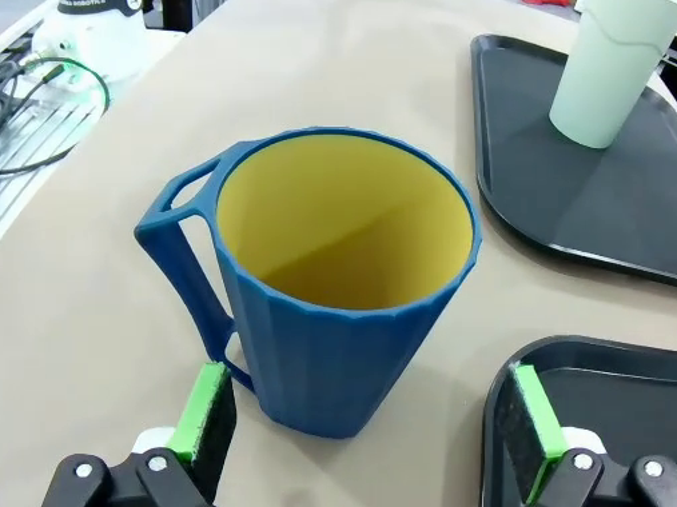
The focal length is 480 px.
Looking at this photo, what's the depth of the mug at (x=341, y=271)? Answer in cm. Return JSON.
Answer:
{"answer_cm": 20.5}
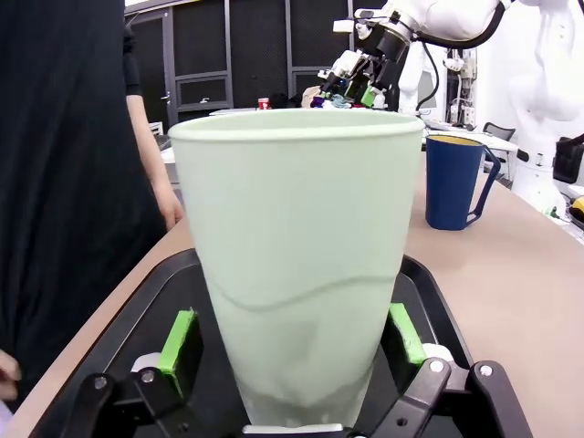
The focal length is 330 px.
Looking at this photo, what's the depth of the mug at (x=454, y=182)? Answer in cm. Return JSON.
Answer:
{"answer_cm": 37.1}
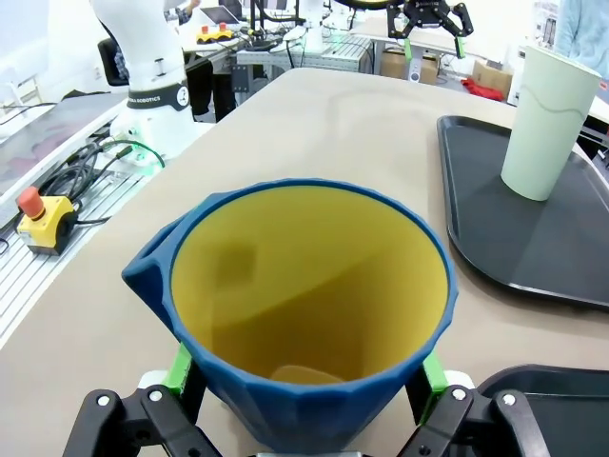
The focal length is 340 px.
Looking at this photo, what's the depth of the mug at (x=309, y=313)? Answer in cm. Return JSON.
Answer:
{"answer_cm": 14.8}
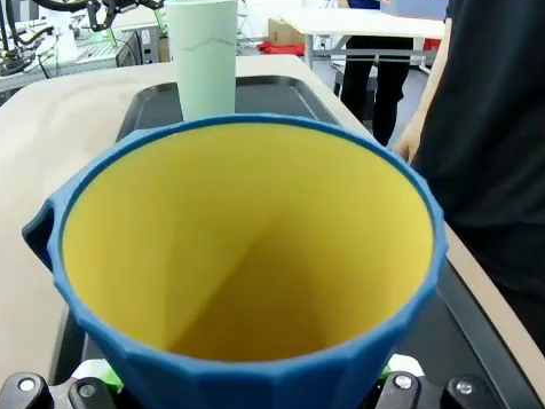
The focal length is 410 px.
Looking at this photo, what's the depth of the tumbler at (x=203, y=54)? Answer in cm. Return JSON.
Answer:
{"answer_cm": 44.3}
